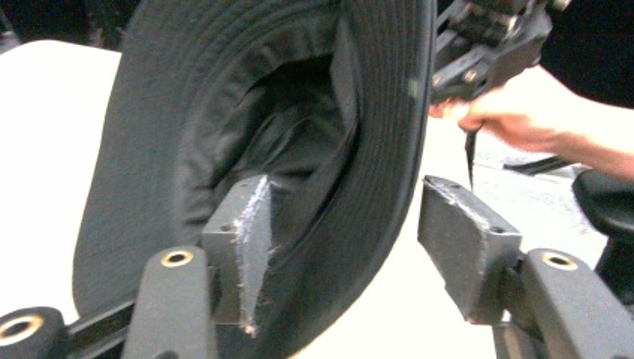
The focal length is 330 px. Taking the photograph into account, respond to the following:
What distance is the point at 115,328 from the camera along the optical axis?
0.063 m

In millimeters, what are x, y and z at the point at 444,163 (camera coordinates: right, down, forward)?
(140, -18, 357)

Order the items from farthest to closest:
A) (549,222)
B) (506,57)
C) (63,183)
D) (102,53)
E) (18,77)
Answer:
(549,222) → (102,53) → (18,77) → (63,183) → (506,57)

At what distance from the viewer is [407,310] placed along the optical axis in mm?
239

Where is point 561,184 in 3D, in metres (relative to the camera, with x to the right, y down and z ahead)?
(1.042, 0.021, 1.373)

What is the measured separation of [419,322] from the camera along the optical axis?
23.4cm

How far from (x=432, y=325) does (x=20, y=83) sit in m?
0.516

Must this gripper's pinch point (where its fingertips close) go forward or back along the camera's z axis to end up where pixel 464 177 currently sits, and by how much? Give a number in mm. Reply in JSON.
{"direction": "forward", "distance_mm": 231}

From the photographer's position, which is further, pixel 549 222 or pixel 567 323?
pixel 549 222

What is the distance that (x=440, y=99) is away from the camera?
230mm

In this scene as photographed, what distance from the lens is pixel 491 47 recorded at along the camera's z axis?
0.744 ft

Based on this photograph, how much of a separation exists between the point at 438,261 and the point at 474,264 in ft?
0.057

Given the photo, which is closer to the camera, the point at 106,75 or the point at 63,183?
the point at 63,183

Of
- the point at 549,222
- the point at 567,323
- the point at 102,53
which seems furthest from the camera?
the point at 549,222

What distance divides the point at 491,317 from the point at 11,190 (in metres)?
0.368

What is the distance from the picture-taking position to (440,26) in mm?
245

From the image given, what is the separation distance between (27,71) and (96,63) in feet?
0.248

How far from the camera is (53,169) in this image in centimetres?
29.9

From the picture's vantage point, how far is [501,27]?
226 millimetres

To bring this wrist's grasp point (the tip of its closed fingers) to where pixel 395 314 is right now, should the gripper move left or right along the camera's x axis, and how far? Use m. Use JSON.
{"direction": "right", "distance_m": 0.047}

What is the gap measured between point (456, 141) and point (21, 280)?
423mm

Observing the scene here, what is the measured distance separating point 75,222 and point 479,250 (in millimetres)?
303

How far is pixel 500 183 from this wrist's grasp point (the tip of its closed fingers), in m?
1.445

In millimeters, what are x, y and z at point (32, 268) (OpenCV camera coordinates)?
(-208, 65, 235)

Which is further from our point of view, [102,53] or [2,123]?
[102,53]

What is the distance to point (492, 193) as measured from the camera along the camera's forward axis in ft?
4.275

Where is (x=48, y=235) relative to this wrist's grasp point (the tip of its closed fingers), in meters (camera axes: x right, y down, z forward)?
(-0.221, 0.037, 0.140)
